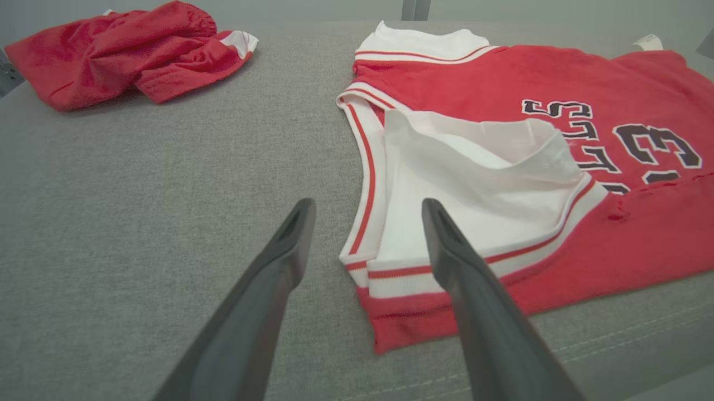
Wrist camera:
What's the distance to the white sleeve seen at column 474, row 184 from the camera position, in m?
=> 0.15 m
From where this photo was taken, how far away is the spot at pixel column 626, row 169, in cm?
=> 20 cm
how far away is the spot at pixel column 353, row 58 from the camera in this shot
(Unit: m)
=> 0.29 m
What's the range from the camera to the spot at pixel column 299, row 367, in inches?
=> 5 in
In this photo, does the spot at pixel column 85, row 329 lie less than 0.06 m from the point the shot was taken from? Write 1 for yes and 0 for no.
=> 0
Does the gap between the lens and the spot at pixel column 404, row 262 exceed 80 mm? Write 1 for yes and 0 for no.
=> 1
